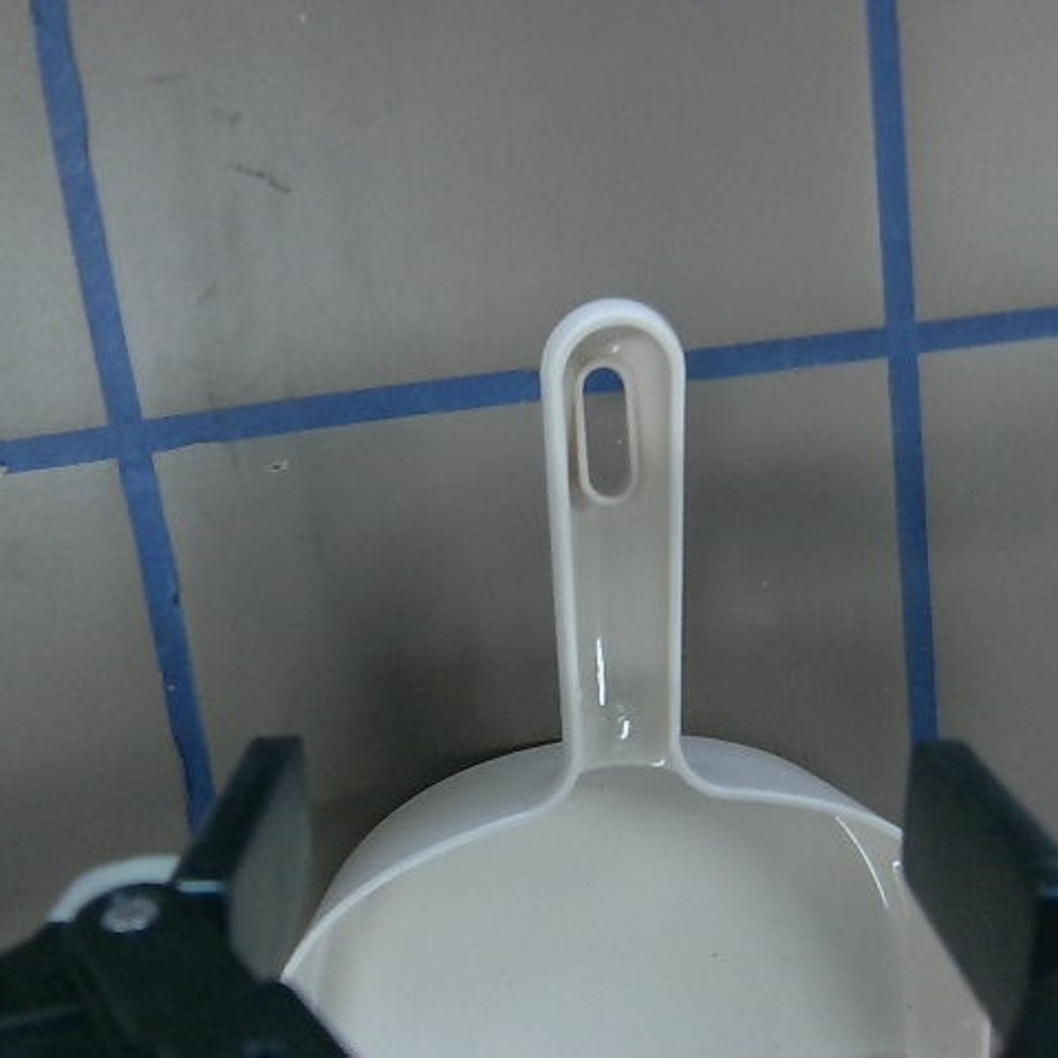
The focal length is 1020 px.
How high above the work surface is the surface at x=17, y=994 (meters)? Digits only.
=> 0.218
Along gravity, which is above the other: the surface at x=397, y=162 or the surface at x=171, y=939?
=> surface at x=171, y=939
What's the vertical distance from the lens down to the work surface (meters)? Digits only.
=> 0.312
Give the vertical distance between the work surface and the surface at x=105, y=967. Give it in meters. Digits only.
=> 0.223
